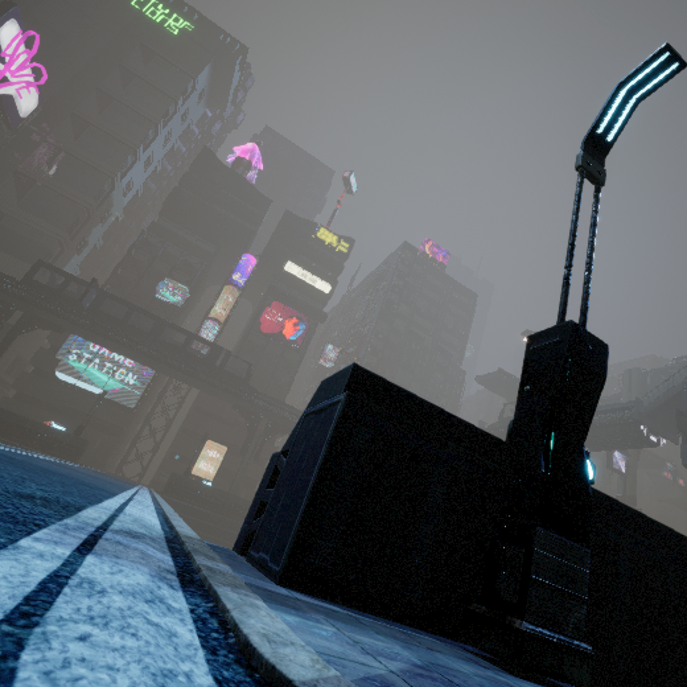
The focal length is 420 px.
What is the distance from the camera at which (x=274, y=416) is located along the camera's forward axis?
48096 mm

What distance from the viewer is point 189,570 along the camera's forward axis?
2.68 m

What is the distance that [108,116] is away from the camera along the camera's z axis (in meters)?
64.9

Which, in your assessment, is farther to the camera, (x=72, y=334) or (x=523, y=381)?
(x=72, y=334)

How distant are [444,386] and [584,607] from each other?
6861 cm

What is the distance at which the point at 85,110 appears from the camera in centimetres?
6312

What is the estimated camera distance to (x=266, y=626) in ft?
5.44

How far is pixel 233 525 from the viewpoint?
4116 centimetres

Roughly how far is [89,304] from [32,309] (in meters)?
5.54

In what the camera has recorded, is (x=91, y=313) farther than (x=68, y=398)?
No

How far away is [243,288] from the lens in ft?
198

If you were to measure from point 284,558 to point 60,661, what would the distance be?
2.65 metres

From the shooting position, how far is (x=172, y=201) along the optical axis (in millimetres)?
59569

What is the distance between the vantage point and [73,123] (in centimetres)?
6239

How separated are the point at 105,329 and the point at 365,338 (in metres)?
36.0

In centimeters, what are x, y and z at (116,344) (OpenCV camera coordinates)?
(-2218, 14, 4312)

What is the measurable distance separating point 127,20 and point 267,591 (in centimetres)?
9161

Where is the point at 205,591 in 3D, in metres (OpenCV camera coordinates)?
(-0.69, 1.26, 2.16)

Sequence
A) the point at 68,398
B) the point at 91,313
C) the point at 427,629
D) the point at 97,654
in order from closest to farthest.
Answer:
the point at 97,654 < the point at 427,629 < the point at 91,313 < the point at 68,398

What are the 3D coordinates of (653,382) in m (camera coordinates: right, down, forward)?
(39.86, 5.06, 51.86)

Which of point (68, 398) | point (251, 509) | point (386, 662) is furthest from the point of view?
point (68, 398)

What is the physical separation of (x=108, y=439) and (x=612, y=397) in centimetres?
6395

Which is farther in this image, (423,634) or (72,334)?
(72,334)
